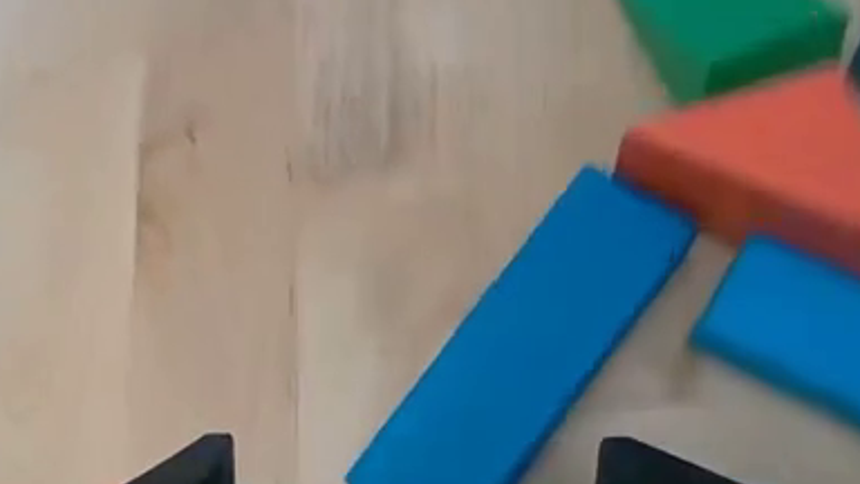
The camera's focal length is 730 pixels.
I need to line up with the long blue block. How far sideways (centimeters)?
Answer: right 2.4 centimeters
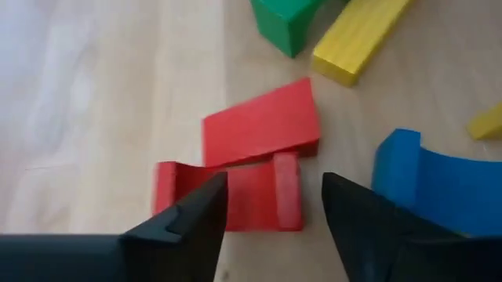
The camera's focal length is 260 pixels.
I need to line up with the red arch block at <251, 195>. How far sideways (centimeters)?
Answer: left 1.1 centimeters
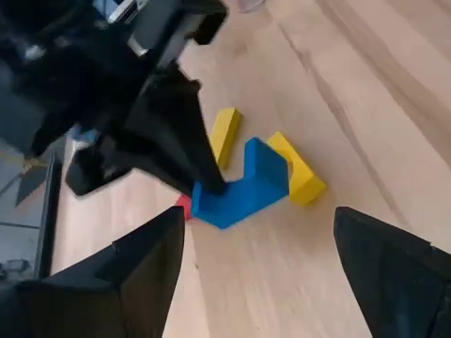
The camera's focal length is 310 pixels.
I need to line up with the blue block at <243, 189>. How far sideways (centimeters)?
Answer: left 0.3 centimeters
